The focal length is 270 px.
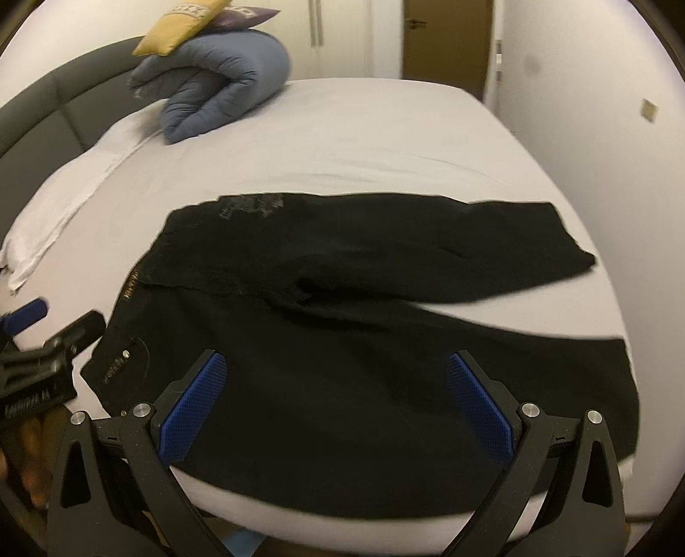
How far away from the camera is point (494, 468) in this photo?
0.256 metres

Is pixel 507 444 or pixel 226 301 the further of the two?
pixel 226 301

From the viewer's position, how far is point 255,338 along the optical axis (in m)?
0.388

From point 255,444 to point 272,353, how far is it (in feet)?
0.449

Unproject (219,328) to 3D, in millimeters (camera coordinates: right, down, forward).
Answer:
(-198, 80, 394)

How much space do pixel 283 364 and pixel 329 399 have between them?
0.083 metres

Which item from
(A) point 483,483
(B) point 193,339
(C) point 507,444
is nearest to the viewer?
(C) point 507,444

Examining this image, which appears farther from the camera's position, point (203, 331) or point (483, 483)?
point (203, 331)

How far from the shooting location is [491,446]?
69mm

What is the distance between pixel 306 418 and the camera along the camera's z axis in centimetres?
31.5

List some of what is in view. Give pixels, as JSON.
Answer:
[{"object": "wall", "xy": [604, 105]}]

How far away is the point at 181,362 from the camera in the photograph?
354mm

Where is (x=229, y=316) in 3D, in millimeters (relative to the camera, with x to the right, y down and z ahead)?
(-185, 61, 409)

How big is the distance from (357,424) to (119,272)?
59.5 centimetres

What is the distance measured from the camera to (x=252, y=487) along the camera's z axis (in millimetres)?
255

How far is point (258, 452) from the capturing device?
0.284 m

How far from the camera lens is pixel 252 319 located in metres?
0.408

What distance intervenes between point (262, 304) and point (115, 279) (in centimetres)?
39.1
